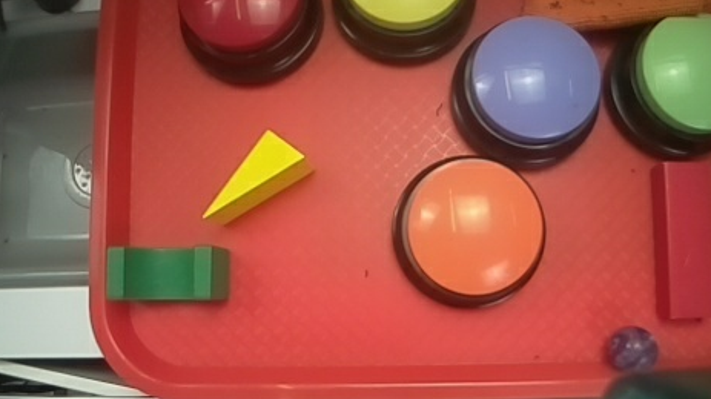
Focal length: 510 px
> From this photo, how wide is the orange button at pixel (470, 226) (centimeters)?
7.9 cm
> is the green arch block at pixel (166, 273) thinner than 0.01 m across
no
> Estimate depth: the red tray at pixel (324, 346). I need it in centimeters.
29.0 cm
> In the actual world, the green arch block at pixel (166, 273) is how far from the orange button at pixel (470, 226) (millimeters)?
169 mm
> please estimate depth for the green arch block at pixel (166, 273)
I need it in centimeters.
27.8 cm
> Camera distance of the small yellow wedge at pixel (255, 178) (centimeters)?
27.0 cm
